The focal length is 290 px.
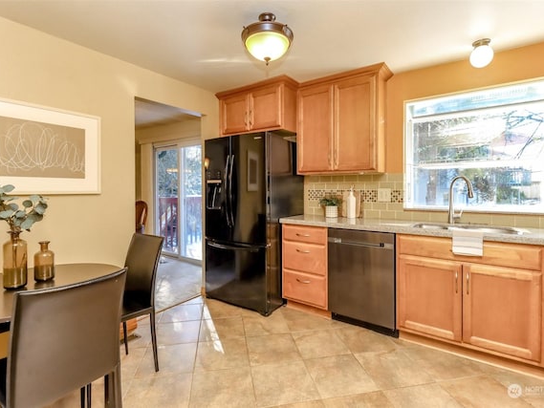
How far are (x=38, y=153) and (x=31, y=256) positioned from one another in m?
0.73

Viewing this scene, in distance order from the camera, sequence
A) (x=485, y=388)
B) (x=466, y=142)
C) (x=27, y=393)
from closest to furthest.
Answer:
1. (x=27, y=393)
2. (x=485, y=388)
3. (x=466, y=142)

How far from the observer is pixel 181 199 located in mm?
4920

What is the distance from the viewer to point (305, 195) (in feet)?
11.4

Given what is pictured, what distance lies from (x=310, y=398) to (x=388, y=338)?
3.34ft

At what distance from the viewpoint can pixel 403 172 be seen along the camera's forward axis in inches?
113

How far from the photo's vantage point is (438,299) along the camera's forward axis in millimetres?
2202

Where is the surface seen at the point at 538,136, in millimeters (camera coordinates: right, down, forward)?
(2131, -542, 2349)

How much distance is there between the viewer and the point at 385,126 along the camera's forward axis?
291cm

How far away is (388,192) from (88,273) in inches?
103

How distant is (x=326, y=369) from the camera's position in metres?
2.02

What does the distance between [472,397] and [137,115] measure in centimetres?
474

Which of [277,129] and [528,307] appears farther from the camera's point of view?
[277,129]

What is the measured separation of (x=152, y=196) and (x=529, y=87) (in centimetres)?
516

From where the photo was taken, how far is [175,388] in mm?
1819

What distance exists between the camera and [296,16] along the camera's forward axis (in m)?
1.92

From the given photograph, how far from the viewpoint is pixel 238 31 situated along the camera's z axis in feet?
6.88

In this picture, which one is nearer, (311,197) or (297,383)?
(297,383)

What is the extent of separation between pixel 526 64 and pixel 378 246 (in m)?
1.83

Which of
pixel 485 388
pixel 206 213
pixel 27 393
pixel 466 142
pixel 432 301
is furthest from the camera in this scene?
pixel 206 213

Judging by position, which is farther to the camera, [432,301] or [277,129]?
[277,129]

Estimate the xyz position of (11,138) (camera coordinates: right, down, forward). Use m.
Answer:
(-1.73, -0.44, 1.96)

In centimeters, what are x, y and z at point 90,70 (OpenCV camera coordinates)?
(-146, -107, 236)
